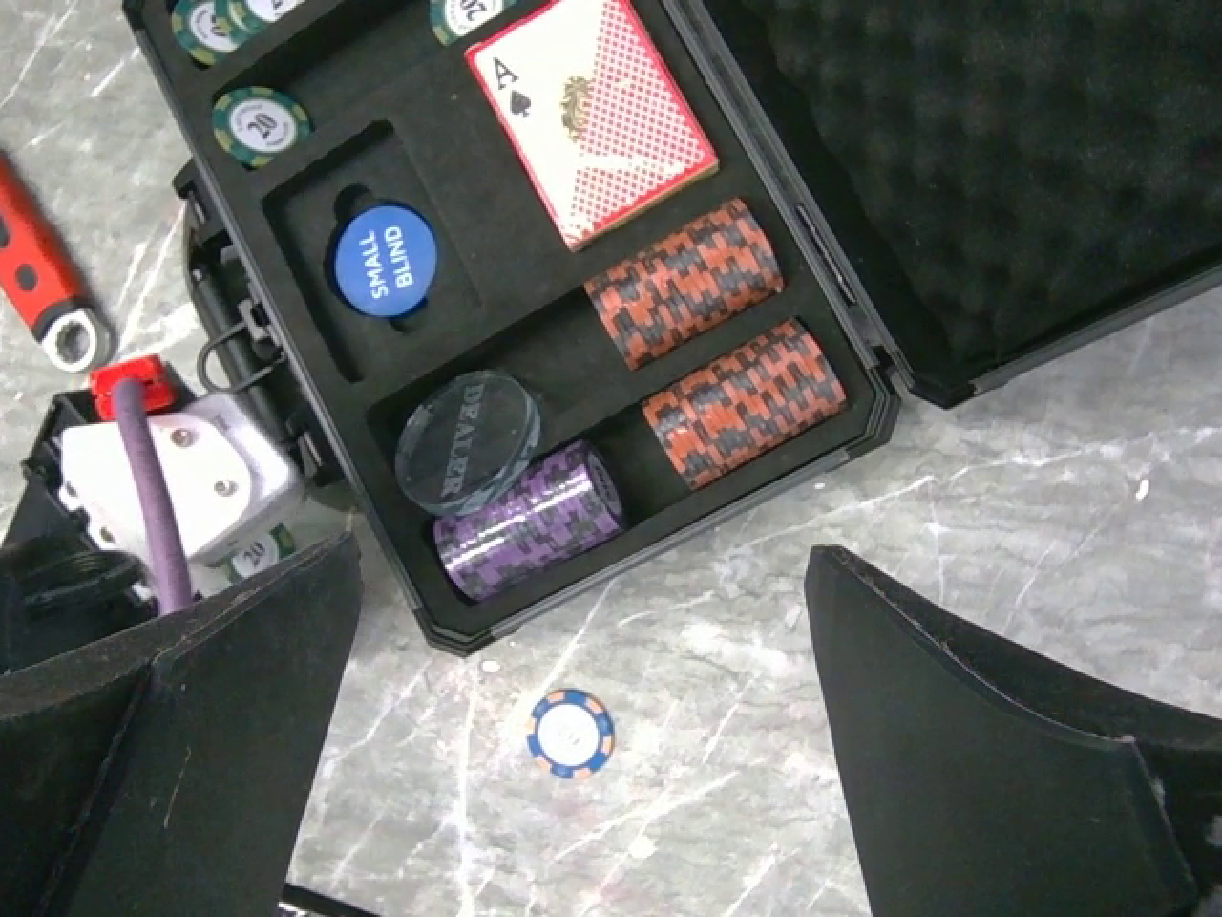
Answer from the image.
Tell me the distance from the camera to the green chip at (260, 123). Measure in m.
=> 0.359
For a two-finger grasp, how wide is the green chip at (260, 123), in m?
=> 0.038
Checking: how far is the case at (1014, 167) from the green chip at (260, 123), in m?
=> 0.302
